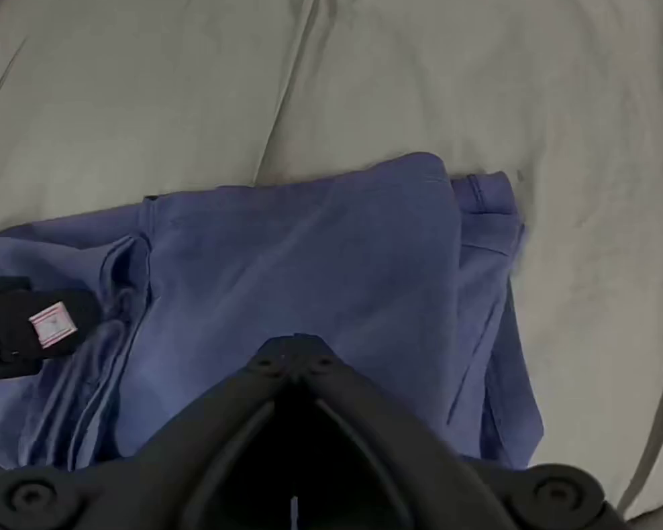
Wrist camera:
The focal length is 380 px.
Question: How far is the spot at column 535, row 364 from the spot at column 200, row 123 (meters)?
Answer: 0.232m.

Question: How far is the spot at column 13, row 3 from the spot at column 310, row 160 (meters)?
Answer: 0.905m.

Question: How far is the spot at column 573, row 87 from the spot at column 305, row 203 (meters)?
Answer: 0.160m.

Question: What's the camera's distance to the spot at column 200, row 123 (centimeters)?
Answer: 22.5cm.

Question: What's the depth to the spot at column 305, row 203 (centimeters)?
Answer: 17.9cm.

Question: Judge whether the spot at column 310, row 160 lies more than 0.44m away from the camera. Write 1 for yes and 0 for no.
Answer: 0

